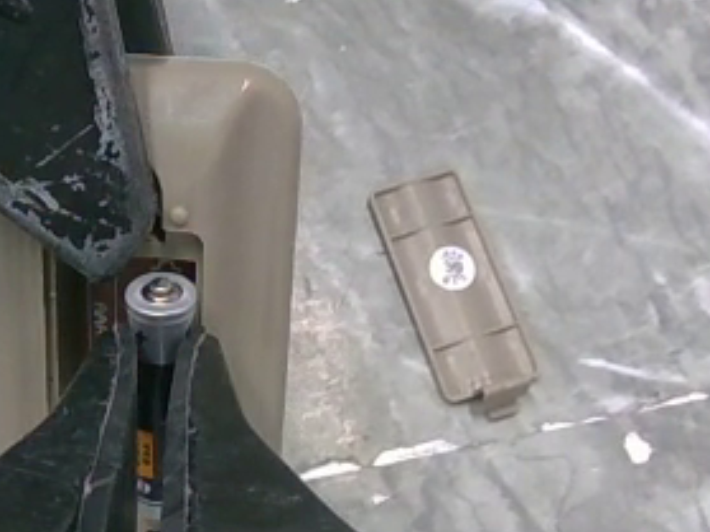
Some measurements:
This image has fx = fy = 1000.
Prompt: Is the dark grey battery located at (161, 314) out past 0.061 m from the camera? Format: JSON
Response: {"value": true}

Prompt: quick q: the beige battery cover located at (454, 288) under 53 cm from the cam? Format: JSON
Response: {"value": true}

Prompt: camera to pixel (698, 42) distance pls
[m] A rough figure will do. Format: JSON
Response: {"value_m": 0.28}

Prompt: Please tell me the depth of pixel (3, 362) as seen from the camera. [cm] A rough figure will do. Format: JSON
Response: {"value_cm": 15}

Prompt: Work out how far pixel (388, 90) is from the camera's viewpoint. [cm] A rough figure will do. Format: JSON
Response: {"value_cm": 27}

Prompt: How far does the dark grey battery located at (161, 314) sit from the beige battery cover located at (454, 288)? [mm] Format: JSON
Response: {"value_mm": 123}

